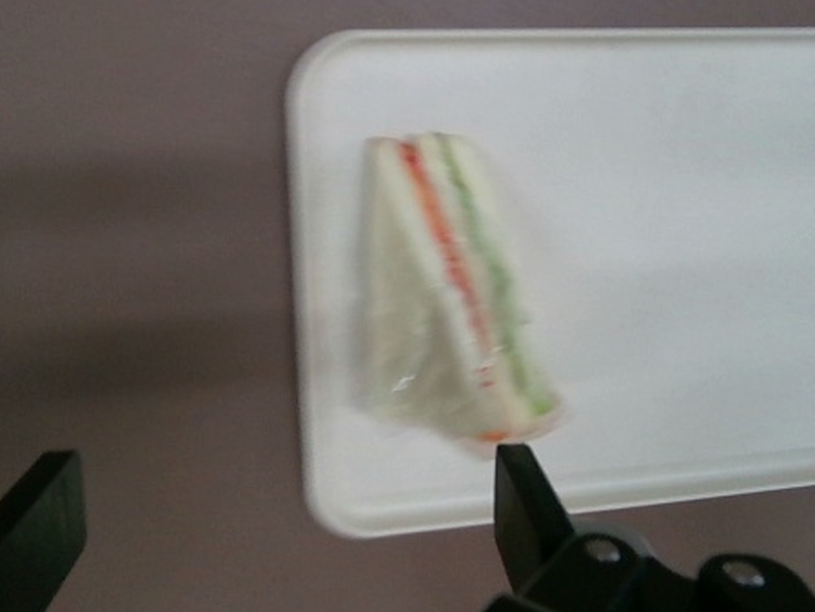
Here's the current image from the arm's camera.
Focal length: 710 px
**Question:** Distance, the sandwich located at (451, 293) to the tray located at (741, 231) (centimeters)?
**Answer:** Approx. 18.8cm.

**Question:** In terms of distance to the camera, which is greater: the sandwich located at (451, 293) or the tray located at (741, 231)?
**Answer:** The tray.

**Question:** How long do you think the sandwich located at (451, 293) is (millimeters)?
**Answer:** Approx. 146mm.

